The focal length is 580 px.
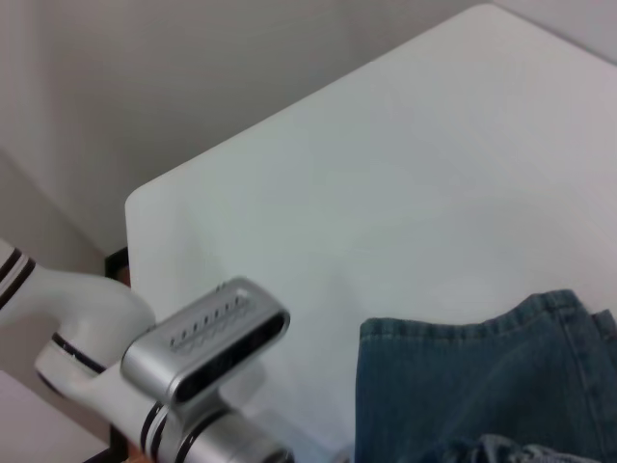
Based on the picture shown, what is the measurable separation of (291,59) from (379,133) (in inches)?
22.22

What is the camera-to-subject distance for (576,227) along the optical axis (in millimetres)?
503

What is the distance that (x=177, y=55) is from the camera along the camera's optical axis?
1180 mm

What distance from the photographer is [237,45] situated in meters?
1.166

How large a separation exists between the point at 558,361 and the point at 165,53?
0.997 m

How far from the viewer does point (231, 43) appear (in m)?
1.160

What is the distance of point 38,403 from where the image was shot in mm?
1221

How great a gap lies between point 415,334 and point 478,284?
7.1 cm

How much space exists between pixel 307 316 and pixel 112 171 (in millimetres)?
1060

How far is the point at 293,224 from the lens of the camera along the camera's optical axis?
25.82 inches

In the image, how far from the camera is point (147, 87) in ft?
4.092

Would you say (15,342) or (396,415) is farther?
(15,342)

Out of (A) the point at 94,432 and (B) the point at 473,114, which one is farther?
(A) the point at 94,432

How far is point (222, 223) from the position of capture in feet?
2.329

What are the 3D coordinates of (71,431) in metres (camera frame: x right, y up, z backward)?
(-0.540, -0.441, -1.308)

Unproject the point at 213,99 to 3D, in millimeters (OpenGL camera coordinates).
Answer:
(-221, 290, -1274)

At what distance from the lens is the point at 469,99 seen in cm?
68.5

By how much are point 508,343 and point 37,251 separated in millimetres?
1372

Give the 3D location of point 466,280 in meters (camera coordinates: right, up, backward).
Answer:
(0.132, -0.041, -0.511)

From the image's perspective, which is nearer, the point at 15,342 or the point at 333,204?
the point at 333,204

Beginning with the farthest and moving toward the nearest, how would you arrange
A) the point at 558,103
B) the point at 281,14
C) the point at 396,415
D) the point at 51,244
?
the point at 51,244, the point at 281,14, the point at 558,103, the point at 396,415

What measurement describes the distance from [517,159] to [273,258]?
0.887ft

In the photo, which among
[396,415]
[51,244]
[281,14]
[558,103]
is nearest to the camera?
[396,415]
